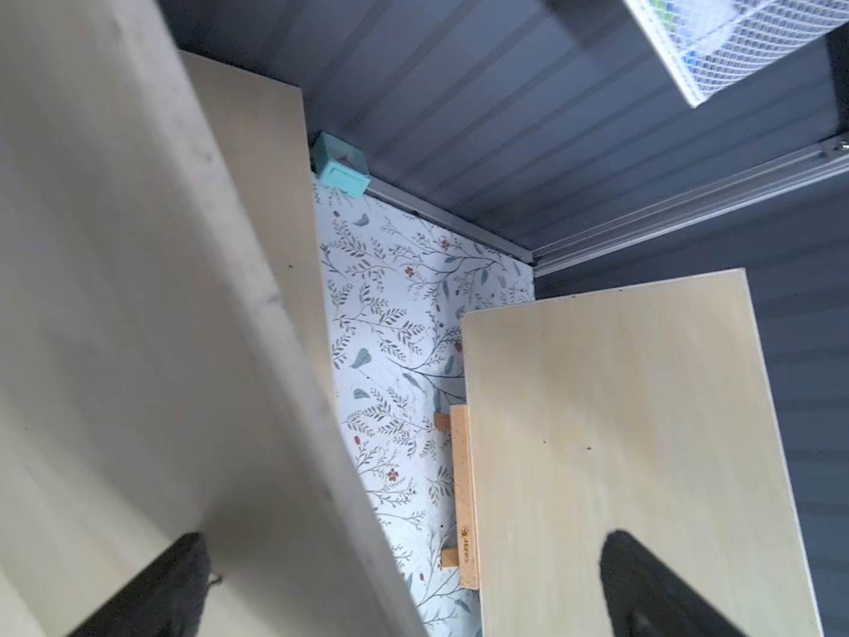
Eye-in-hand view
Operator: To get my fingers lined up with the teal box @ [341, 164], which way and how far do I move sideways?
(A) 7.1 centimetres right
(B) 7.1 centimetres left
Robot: B
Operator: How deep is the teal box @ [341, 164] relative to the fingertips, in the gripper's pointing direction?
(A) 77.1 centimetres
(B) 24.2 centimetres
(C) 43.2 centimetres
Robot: C
